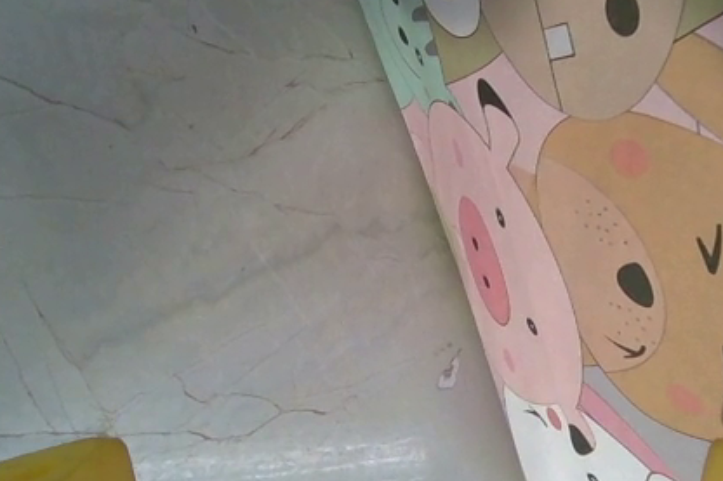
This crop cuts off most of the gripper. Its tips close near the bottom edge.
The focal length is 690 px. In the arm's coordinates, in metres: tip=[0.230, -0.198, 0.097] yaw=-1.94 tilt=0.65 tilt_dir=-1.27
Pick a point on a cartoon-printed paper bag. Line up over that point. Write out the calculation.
Cartoon-printed paper bag: pixel (675, 26)
Spot straight below the gripper: (242, 349)
Error right in the picture ≈ 0.024 m
Error up in the picture ≈ 0.058 m
Picture right, in the arm's axes = (cos(yaw), sin(yaw)) = (cos(-1.94), sin(-1.94)) = (-0.361, -0.933)
Picture up, in the arm's axes = (-sin(yaw), cos(yaw)) = (0.933, -0.361)
Move = error right × picture right + error up × picture up = 0.024 × (-0.361, -0.933) + 0.058 × (0.933, -0.361) = (0.045, -0.043) m
Goal = tip + move = (0.230, -0.198) + (0.045, -0.043) = (0.275, -0.241) m
Distance to move = √(0.045² + (-0.043)²) = 0.062 m
Lined up before moving (within 0.02 m)? 0.062 ≥ 0.02, so no
